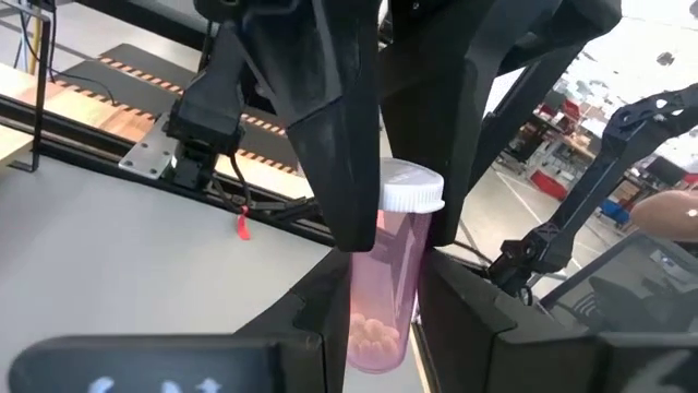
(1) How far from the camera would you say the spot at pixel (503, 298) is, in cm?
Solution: 7.1 cm
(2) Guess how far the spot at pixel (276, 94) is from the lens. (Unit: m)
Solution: 0.079 m
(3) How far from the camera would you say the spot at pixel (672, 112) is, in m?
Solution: 0.544 m
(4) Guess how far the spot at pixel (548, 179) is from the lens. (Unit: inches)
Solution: 190.1 in
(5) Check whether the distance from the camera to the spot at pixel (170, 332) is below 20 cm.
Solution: No
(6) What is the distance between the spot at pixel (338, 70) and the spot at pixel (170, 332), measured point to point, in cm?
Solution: 35.7 cm
